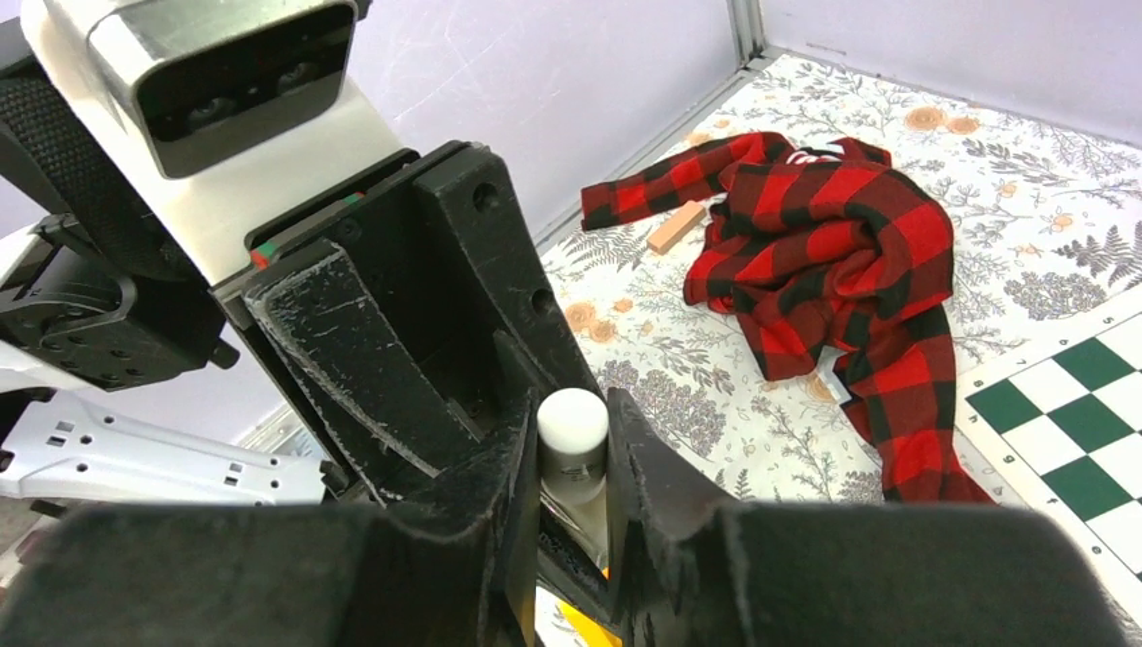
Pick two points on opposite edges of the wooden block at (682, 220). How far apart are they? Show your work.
Physical size ≈ 8.2 cm
Opposite edges: (652, 249), (701, 203)
Apparent size = √((701 − 652)² + (249 − 203)²) = 67 px
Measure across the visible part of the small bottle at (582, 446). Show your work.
Physical size ≈ 1.2 cm
Opposite edges: (540, 446), (606, 446)
Apparent size = 606 − 540 = 66 px
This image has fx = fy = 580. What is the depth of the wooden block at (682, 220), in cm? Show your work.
Distance = focal length × physical size / apparent size = 580 × 8.2 / 67 = 71.0 cm
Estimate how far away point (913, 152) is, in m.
0.632
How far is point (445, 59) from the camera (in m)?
0.649
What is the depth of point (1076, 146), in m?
0.566
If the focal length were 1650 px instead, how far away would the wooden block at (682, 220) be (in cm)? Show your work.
Distance = focal length × physical size / apparent size = 1650 × 8.2 / 67 = 201.9 cm
